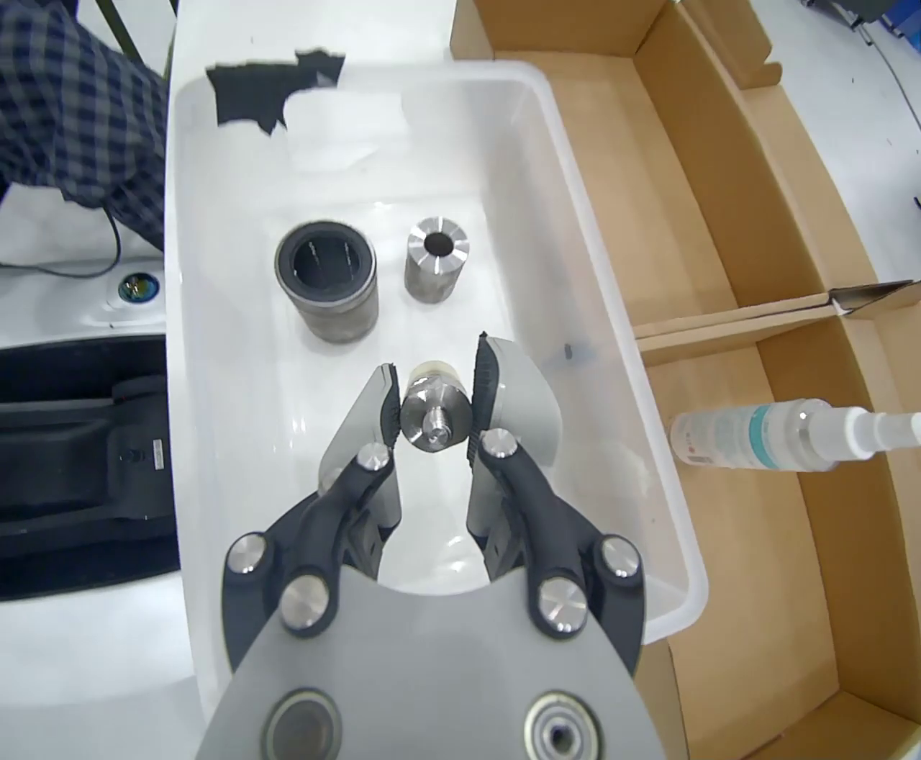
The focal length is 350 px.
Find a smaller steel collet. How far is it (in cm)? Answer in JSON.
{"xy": [437, 260], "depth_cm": 20.7}
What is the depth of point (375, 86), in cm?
18.0
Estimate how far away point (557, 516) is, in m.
0.07
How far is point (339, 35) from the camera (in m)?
0.30
